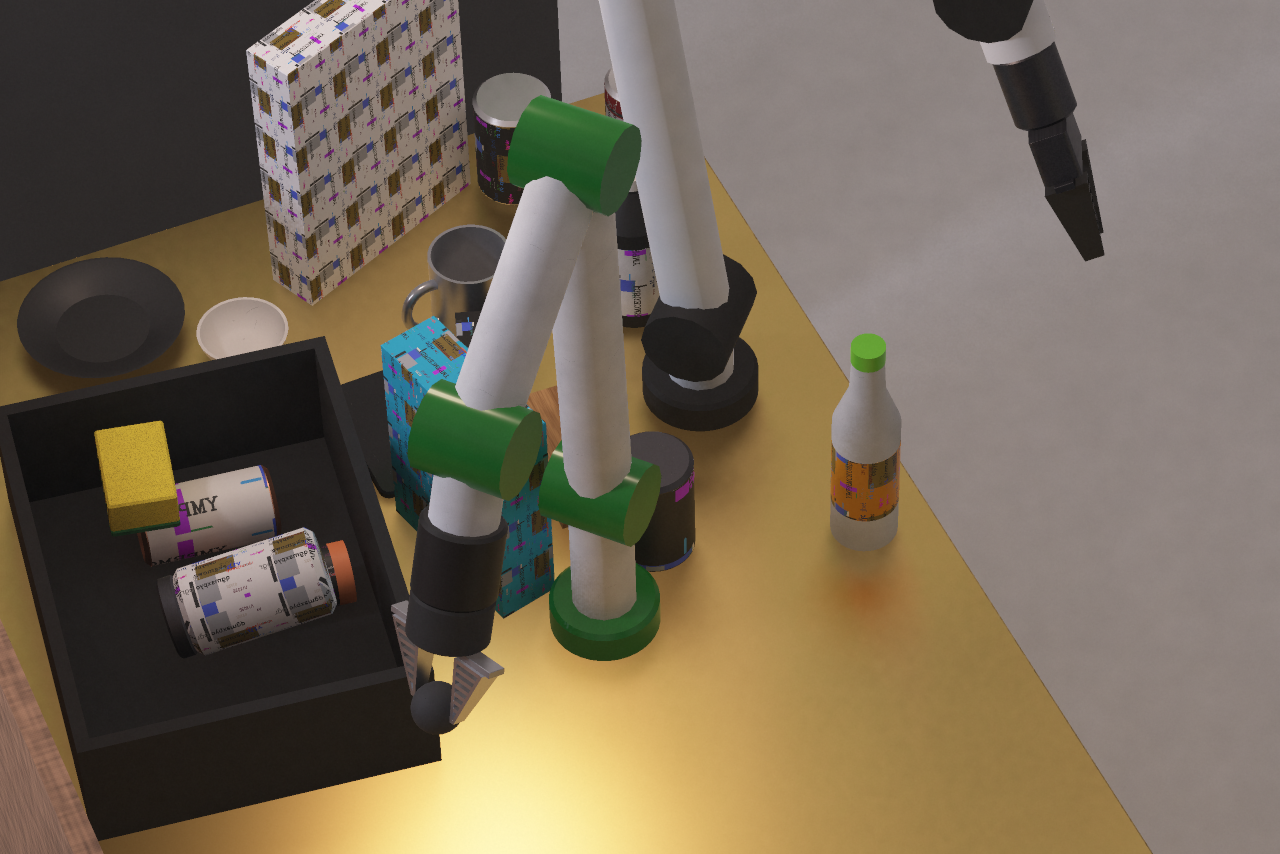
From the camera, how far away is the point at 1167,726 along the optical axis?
4778mm

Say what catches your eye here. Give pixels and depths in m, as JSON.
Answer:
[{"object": "plate", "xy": [100, 317], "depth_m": 4.074}, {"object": "ball", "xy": [433, 708], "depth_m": 3.470}]

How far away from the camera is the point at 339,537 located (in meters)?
3.89

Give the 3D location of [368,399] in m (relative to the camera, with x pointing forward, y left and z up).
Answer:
(3.991, 0.247, 0.025)

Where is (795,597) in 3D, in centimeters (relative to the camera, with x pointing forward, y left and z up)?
(383.2, -13.6, -14.9)

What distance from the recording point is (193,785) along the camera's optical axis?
3651 mm

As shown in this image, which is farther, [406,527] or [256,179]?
[256,179]

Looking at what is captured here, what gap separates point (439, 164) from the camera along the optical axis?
13.546 ft

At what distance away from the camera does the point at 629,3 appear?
3.63 metres

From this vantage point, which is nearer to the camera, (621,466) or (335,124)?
(621,466)

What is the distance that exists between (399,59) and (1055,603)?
4.116 feet

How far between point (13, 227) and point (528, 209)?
1237 mm

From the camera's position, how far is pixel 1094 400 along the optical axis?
5105 millimetres

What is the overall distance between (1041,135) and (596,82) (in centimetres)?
191.4

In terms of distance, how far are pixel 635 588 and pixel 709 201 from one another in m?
0.34

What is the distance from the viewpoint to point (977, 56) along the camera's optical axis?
550.5 cm

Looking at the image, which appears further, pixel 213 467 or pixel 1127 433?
pixel 1127 433

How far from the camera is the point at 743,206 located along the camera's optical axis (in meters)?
5.33
